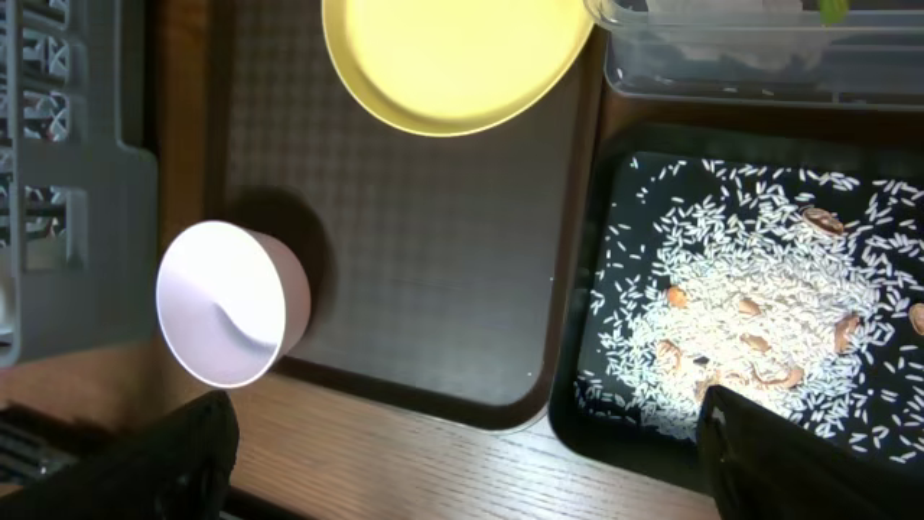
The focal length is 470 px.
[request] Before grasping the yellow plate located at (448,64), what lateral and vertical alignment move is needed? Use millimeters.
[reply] 8 left / 59 up
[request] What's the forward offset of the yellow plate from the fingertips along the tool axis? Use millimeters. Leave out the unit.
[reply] 262
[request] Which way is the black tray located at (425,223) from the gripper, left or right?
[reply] left
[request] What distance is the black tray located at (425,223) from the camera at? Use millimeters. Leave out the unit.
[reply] 324
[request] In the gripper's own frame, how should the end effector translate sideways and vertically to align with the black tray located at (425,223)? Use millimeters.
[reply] 24 left / 41 down
